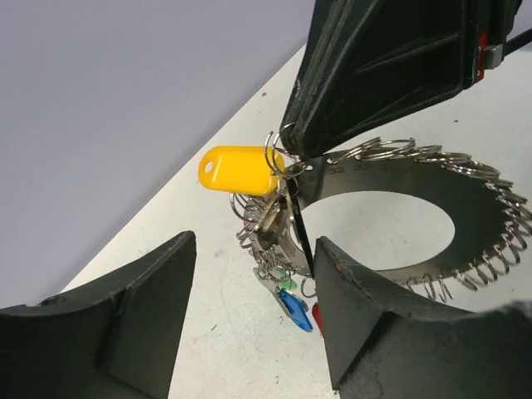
Give the distance from the end effector fingertips to the yellow key. Report lengths in mm.
33 mm

